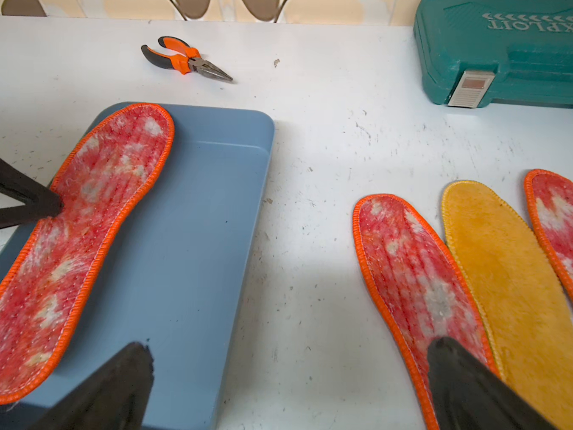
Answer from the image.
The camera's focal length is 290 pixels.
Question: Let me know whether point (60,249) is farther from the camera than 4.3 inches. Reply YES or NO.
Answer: YES

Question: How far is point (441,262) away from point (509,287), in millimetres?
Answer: Estimated: 52 millimetres.

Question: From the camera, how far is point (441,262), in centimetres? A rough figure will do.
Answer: Somewhere near 24 centimetres.

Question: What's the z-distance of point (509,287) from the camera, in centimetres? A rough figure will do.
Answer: Close to 23 centimetres.

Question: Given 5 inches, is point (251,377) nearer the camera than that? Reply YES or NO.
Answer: NO

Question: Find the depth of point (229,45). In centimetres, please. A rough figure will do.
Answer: Roughly 44 centimetres.

